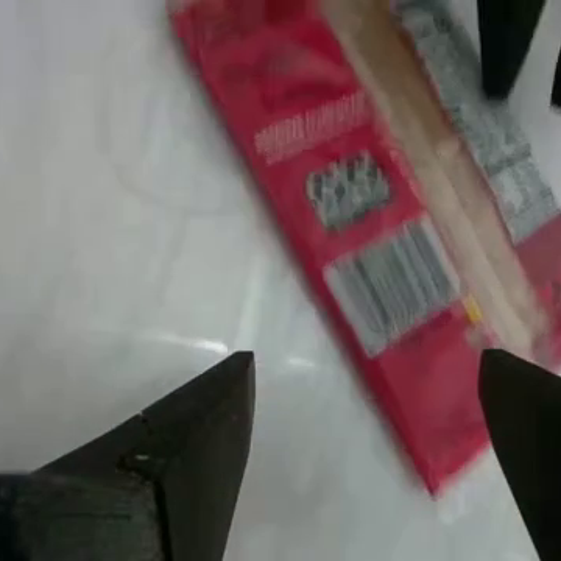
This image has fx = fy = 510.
Would shoving the barcode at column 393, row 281 rightward bring it closer to the middle of the picture?
no
To drag the barcode toward the centre of the photo, which way should it be pulled, left or right?
left
